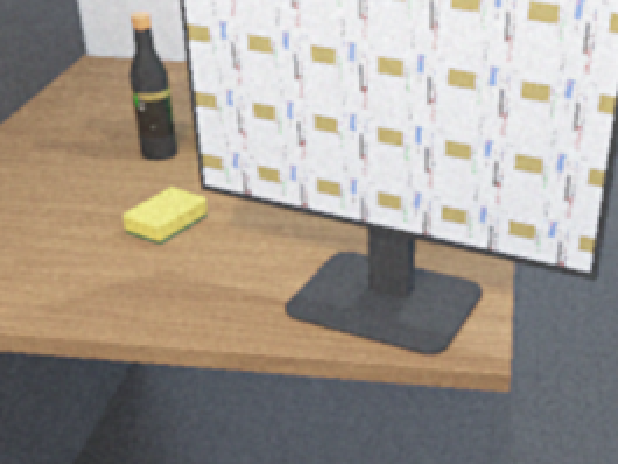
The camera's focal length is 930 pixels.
The bottle seen at (x=150, y=94) lies at a distance from the sponge seen at (x=164, y=215) of about 0.26 meters.
Pixel (x=302, y=187) is at a depth of 1.17 meters.
Of the sponge seen at (x=164, y=215) and the monitor seen at (x=406, y=115), the lower depth value goes to the monitor.
By my estimate, the bottle seen at (x=150, y=94) is 1.52 meters from the camera.
Relative to pixel (x=213, y=180), pixel (x=406, y=409) is further back by 0.94 meters.
Of pixel (x=521, y=276) and pixel (x=467, y=271), the one nearer the lens is pixel (x=467, y=271).
Pixel (x=264, y=197) appears at a camera distance of 1.20 meters.
